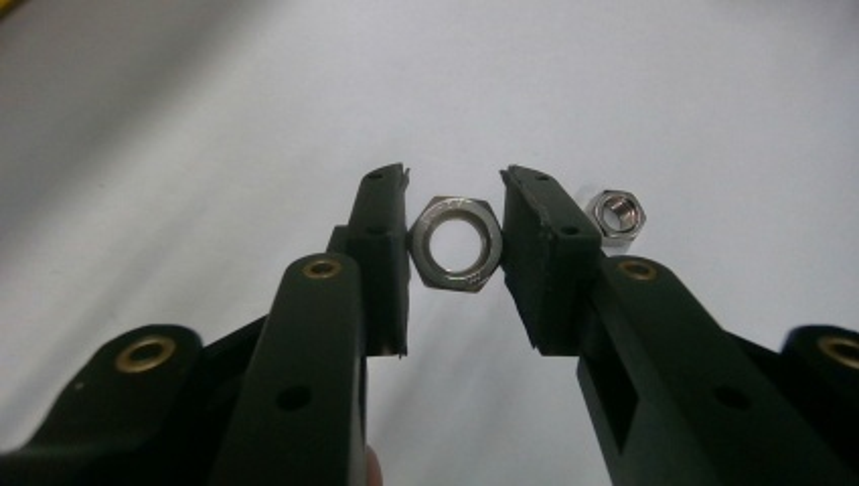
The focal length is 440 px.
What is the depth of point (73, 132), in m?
0.17
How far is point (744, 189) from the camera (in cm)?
19.8
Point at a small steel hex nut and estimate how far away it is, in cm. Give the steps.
Pixel: (466, 209)
Edges: (410, 244), (501, 244)
Apparent size = 501 - 410 = 91 px
True size ~ 1.9 cm
Depth = focal length * true size / apparent size = 440 * 1.9 / 91 = 9.2 cm
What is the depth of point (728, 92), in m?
0.21
